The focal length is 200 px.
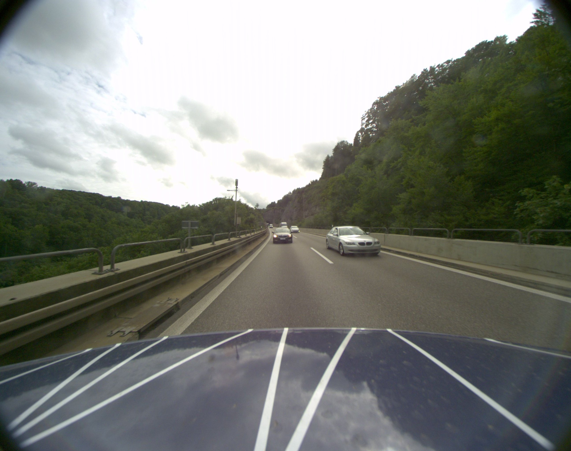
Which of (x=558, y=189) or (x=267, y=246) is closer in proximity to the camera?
(x=558, y=189)

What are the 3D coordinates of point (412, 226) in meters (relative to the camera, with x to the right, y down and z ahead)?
(8.44, -0.06, 13.39)

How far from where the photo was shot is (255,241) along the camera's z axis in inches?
743

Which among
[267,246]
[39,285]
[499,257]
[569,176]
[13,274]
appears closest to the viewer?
[13,274]

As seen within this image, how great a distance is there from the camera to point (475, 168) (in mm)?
11069

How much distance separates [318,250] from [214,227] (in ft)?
184

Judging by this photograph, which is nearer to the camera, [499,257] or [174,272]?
[174,272]

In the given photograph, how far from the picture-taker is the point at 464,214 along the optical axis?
9.80 metres

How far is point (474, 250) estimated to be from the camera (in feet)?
21.4

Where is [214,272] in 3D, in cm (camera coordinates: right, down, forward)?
(-249, 155, 689)

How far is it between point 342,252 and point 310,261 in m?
3.63

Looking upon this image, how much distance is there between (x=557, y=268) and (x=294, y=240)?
1799 cm

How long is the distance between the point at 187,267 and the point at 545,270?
8.62m

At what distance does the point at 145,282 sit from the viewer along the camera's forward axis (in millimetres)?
3821

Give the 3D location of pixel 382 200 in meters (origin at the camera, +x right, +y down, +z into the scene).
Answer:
(11.51, -3.23, 23.93)

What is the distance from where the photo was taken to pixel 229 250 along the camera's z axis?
8828mm

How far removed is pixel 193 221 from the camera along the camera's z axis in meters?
64.9

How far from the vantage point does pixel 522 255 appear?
5196 mm

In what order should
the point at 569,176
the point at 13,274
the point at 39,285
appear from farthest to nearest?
the point at 39,285 → the point at 569,176 → the point at 13,274

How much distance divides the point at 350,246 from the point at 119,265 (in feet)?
203

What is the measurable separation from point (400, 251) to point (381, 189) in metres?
14.3

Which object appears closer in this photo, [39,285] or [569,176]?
[569,176]

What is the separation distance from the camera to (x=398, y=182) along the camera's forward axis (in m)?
27.1
